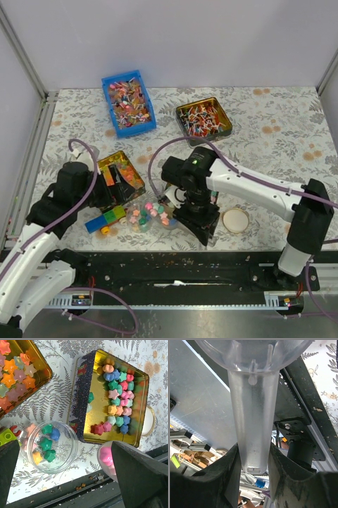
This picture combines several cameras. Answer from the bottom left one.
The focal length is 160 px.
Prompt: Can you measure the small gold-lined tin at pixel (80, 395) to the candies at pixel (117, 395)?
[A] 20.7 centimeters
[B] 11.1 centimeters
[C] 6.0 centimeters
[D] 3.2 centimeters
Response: [B] 11.1 centimeters

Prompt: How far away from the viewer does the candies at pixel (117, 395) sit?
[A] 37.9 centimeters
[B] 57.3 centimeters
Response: [A] 37.9 centimeters

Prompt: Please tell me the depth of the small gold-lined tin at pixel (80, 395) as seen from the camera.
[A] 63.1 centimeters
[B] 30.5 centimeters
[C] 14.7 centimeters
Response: [B] 30.5 centimeters

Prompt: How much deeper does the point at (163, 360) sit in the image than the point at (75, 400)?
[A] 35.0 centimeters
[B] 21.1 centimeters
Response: [B] 21.1 centimeters

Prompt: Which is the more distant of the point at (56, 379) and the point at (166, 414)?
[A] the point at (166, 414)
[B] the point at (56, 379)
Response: [A] the point at (166, 414)

